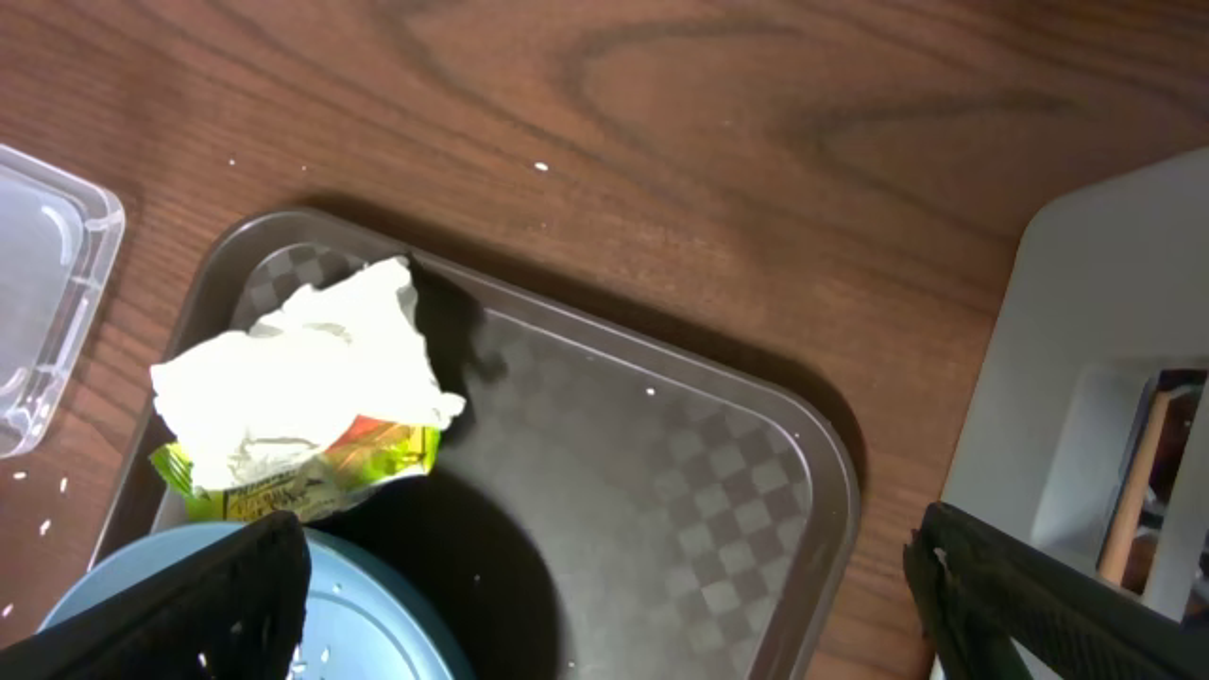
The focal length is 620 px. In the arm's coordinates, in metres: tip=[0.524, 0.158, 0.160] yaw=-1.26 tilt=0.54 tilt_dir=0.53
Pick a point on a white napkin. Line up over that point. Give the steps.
White napkin: pixel (261, 395)
Where the gripper would land: (652, 458)
Gap right in the picture: about -0.157 m
Gap up in the picture: about 0.024 m
Picture right, in the arm's axes = (cos(yaw), sin(yaw)) = (cos(-1.26), sin(-1.26)) = (0.306, -0.952)
Picture up, in the arm's axes = (-sin(yaw), cos(yaw)) = (0.952, 0.306)
Move = gap right * picture right + gap up * picture up = -0.157 * (0.306, -0.952) + 0.024 * (0.952, 0.306) = (-0.025, 0.157) m
New position = tip + move = (0.524, 0.158) + (-0.025, 0.157) = (0.499, 0.315) m
Distance to move = sqrt((-0.025)^2 + 0.157^2) = 0.159 m
Lined up before moving (within 0.02 m)? 0.159 >= 0.02, so no
